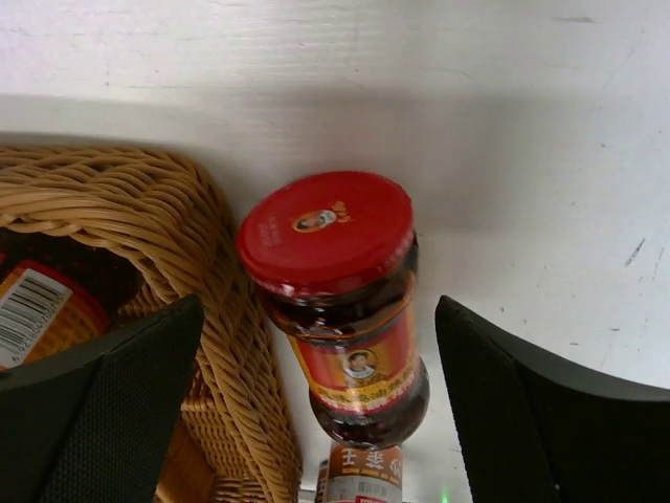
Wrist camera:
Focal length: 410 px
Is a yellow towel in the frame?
no
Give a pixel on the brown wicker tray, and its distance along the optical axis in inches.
(126, 200), 5.5 inches
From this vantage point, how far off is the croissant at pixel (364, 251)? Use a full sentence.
I'd need a view that shows the croissant, and this one doesn't.
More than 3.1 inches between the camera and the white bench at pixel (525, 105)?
yes
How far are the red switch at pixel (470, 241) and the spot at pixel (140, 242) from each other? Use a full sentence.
This photo doesn't show any red switch.
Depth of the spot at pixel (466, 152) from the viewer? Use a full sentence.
The z-distance from the camera to the spot at pixel (466, 152) is 6.3 inches.
